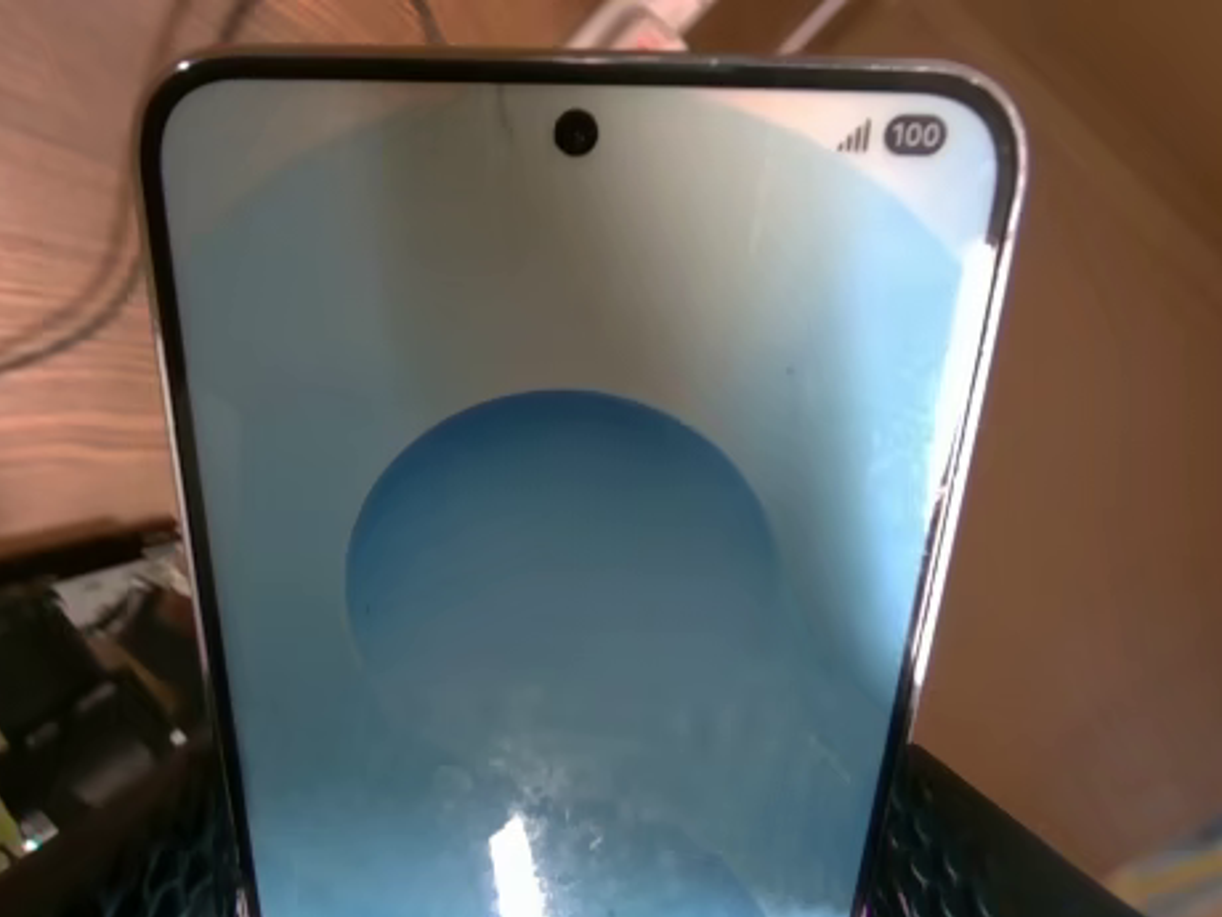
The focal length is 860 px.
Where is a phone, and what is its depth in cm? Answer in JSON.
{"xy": [580, 293], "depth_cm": 7.3}
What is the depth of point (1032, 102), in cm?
77.2
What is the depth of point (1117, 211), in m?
0.762
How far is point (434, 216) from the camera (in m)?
0.071
